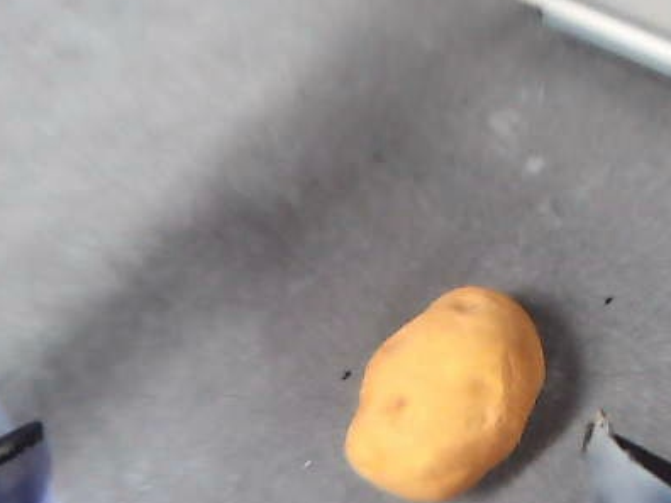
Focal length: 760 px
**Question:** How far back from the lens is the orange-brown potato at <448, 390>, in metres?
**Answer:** About 0.285m.

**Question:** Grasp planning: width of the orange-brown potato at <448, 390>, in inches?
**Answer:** About 2.6in.

